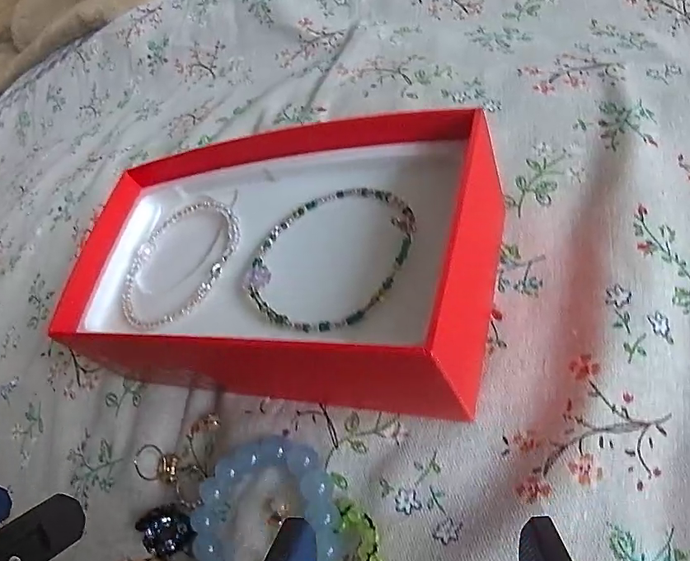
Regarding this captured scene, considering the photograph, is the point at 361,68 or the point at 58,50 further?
the point at 58,50

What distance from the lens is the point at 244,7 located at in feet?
1.365

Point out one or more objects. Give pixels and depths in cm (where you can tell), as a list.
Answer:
- dark beaded bracelet (333, 266)
- red box (304, 360): 14.8 cm
- green bead bracelet (358, 553)
- pale blue bead bracelet (260, 496)
- silver bracelet (181, 261)

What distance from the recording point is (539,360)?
0.560ft

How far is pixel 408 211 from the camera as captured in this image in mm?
174

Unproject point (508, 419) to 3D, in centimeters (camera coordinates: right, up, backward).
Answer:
(5.6, -4.7, -16.3)

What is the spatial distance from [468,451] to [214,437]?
110 mm

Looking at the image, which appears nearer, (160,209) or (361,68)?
(160,209)

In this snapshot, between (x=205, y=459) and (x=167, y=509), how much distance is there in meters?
0.028

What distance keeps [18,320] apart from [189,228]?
0.660 ft

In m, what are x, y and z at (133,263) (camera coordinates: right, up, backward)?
(-0.104, 0.013, -0.236)

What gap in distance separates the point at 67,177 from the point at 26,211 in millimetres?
50

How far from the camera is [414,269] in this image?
15.9cm

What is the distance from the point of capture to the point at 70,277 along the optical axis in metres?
0.217

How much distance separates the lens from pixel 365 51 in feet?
1.090

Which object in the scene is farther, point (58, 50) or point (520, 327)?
point (58, 50)

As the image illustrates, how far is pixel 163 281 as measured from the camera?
0.220m

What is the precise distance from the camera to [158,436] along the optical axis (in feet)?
0.730
